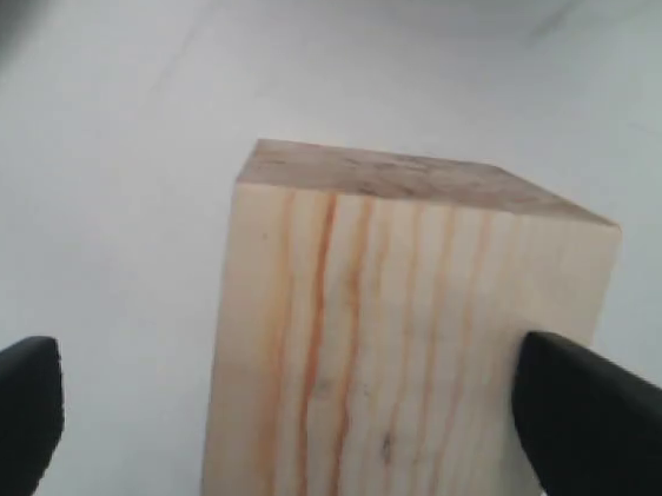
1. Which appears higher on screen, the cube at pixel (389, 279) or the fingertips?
In the photo, the cube at pixel (389, 279) appears higher than the fingertips.
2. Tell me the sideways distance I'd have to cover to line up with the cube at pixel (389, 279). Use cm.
Looks like 1.9 cm right.
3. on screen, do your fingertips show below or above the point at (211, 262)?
In the photo, the fingertips are below the point at (211, 262).
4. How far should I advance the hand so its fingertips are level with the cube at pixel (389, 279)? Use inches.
0.3 in more.
